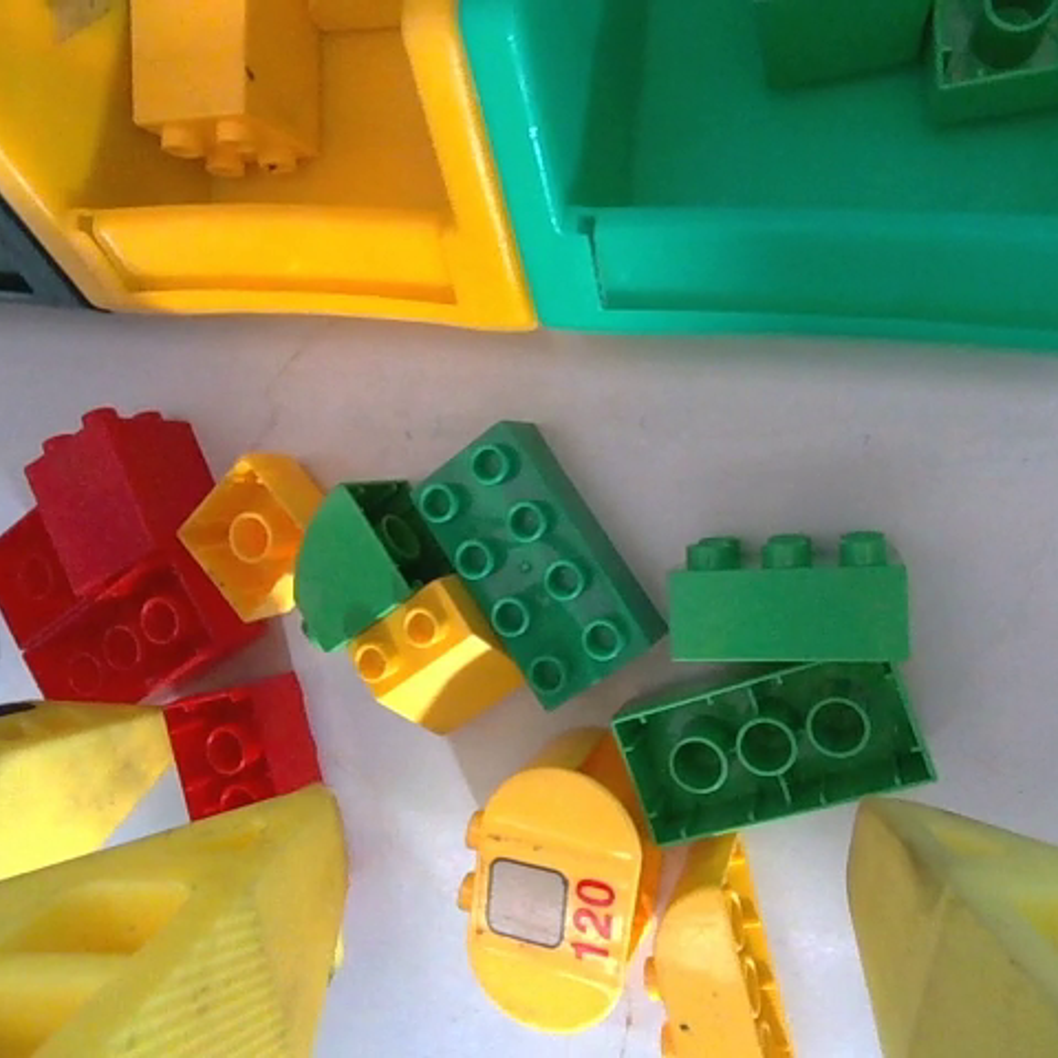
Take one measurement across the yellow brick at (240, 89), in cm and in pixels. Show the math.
Actual size ≈ 4.4 cm
Opposite edges: (133, 89), (320, 89)
Apparent size = 320 - 133 = 187 px
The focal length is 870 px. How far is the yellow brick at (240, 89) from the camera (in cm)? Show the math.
Depth = focal length × actual size / apparent size = 870 × 4.4 / 187 = 20.5 cm
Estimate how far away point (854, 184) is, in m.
0.191
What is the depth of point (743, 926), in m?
0.198
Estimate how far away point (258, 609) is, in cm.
22.4
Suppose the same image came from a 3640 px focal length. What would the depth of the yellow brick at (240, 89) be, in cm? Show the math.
Depth = focal length × actual size / apparent size = 3640 × 4.4 / 187 = 85.6 cm
